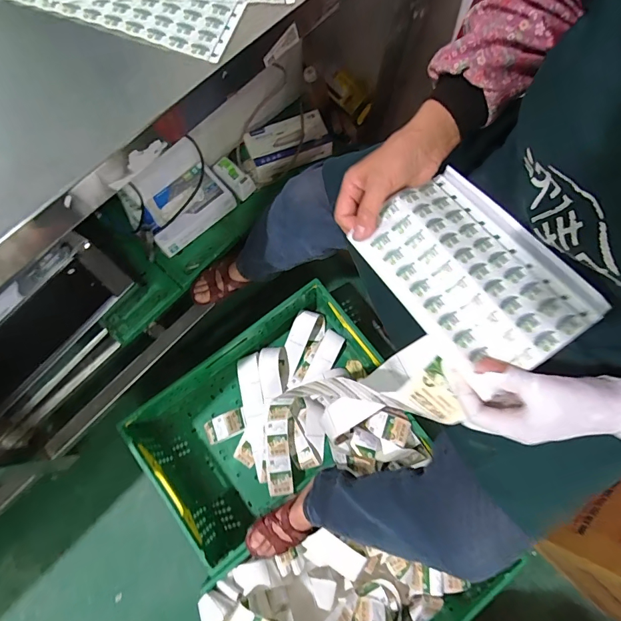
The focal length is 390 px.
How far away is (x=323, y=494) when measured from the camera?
0.766m

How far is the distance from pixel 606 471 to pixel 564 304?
0.731ft

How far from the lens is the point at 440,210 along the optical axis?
40.3 centimetres

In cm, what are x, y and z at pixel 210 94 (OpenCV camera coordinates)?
(-12.1, -26.0, 46.9)

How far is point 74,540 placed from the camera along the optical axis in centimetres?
99.0

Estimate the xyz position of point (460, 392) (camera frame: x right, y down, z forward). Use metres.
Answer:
(0.137, 0.075, 0.357)

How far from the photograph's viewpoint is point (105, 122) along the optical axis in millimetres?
424

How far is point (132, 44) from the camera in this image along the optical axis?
448 mm

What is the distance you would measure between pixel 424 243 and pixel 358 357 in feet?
2.581

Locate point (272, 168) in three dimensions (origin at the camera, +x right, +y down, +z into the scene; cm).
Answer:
(-9.9, -37.3, 102.4)

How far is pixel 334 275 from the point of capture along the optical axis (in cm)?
121.5

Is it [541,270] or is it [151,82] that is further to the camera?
[151,82]

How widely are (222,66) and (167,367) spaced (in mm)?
907

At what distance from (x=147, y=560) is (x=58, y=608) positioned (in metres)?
0.209

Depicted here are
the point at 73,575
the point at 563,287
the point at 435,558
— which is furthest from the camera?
the point at 73,575

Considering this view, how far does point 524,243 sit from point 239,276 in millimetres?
680

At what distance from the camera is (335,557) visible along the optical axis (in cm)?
94.2

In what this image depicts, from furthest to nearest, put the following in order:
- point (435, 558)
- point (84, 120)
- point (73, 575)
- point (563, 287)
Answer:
point (73, 575) > point (435, 558) > point (84, 120) > point (563, 287)

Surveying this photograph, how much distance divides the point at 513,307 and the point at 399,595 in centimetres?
84.1

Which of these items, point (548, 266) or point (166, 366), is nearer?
point (548, 266)

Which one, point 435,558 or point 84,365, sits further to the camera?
point 84,365

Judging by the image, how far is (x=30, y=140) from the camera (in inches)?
16.69

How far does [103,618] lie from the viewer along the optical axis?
958mm
